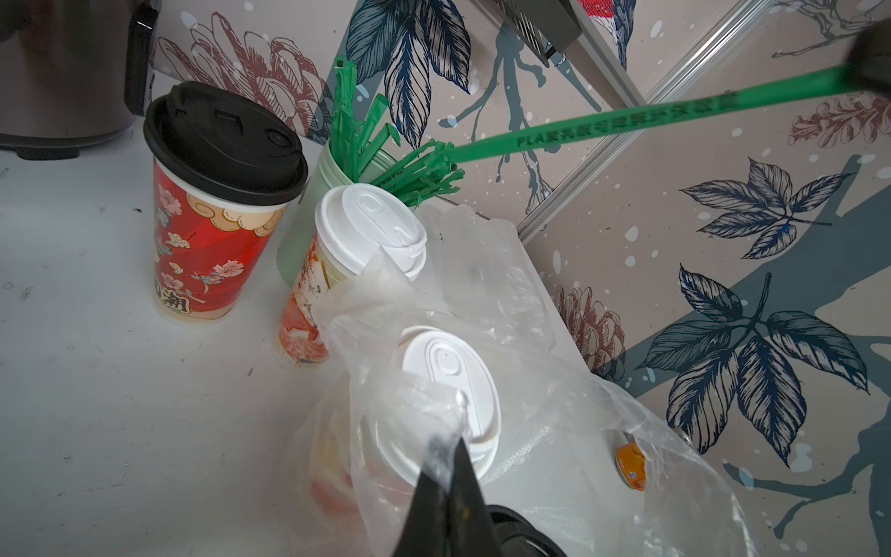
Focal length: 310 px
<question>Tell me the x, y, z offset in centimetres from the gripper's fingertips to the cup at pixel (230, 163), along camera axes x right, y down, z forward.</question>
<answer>(-12.1, -10.8, 8.2)</answer>
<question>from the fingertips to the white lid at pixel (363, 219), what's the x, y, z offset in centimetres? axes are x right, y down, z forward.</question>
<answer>(-5.6, -8.5, 12.5)</answer>
